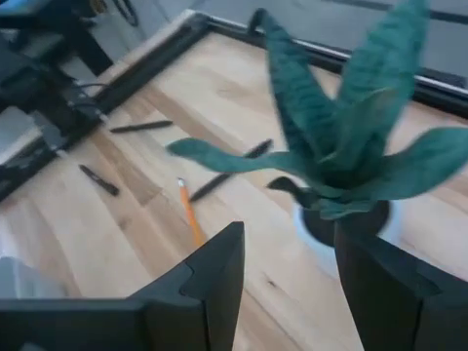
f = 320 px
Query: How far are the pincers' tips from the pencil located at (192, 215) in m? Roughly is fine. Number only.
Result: 0.34
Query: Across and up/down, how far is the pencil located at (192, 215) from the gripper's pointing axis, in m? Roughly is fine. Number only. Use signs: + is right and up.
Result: [-0.10, -0.15]
